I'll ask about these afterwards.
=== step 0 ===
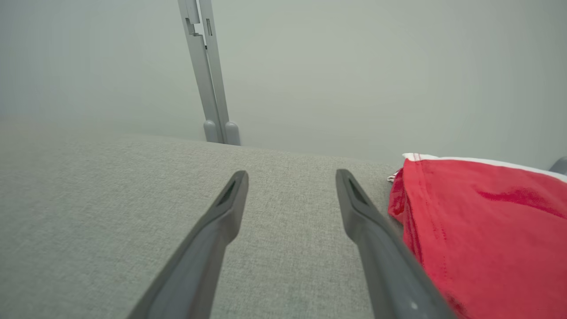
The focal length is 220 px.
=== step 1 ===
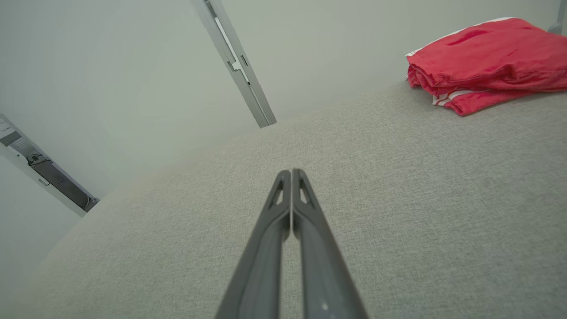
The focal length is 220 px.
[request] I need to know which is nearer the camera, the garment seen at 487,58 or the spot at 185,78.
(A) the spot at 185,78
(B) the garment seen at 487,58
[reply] B
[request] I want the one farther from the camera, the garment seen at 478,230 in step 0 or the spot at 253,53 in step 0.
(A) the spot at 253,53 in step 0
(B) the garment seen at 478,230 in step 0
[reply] A
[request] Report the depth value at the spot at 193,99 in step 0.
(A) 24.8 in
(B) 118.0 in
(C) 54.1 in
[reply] A
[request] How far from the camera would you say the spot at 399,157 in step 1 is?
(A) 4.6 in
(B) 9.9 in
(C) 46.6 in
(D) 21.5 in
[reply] B
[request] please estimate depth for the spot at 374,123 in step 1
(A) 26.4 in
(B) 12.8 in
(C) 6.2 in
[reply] B
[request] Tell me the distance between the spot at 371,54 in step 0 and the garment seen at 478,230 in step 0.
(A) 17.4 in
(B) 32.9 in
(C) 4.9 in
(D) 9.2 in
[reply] A
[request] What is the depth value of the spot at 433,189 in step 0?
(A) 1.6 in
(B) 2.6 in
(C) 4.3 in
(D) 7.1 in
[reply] D
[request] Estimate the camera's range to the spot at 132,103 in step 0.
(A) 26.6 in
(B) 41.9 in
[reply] A
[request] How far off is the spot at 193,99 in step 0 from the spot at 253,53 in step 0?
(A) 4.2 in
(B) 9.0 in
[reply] B
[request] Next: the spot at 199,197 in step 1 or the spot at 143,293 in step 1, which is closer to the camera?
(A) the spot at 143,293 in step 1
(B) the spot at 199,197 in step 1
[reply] A
